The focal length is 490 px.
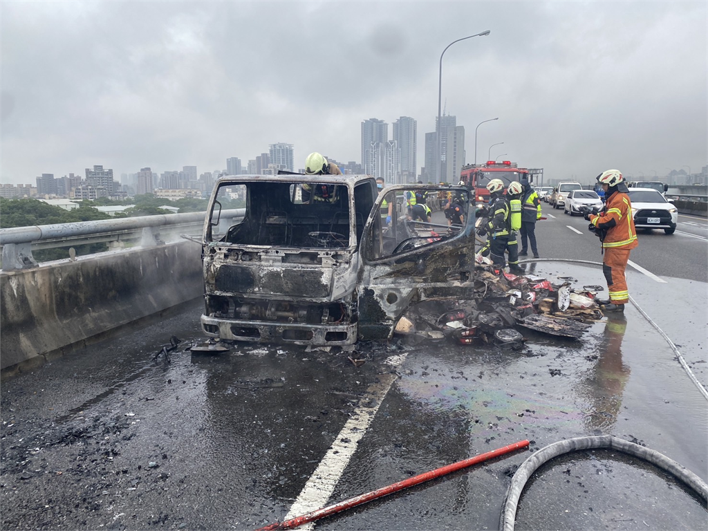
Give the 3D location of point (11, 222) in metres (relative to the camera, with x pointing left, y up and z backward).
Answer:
(3.63, 0.46, -5.20)

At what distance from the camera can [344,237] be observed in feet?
20.1

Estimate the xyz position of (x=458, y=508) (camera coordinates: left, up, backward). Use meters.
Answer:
(-0.58, -1.35, -2.72)

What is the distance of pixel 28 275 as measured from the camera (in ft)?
15.7

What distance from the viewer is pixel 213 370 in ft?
15.5

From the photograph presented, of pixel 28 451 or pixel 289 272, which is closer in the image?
pixel 28 451

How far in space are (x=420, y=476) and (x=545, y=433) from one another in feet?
3.73

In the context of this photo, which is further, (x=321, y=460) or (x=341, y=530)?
(x=321, y=460)

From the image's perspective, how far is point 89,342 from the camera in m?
5.36

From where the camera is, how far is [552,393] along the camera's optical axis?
4.27m

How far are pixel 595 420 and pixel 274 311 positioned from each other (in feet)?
10.1

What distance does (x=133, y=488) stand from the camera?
9.41 feet

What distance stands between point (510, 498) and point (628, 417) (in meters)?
1.76

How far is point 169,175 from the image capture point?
17875mm

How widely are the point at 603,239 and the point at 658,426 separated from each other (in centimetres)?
416

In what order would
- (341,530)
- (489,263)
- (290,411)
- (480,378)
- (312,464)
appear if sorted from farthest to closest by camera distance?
(489,263) > (480,378) > (290,411) > (312,464) > (341,530)

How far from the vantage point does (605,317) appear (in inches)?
269

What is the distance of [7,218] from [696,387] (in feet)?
23.3

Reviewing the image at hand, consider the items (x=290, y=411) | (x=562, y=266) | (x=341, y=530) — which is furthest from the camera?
(x=562, y=266)

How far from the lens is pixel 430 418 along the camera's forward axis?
3.77 metres

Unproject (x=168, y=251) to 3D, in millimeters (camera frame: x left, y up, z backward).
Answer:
(2672, 204, -7066)

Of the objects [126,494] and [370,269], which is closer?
[126,494]

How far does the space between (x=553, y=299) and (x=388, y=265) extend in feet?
9.68
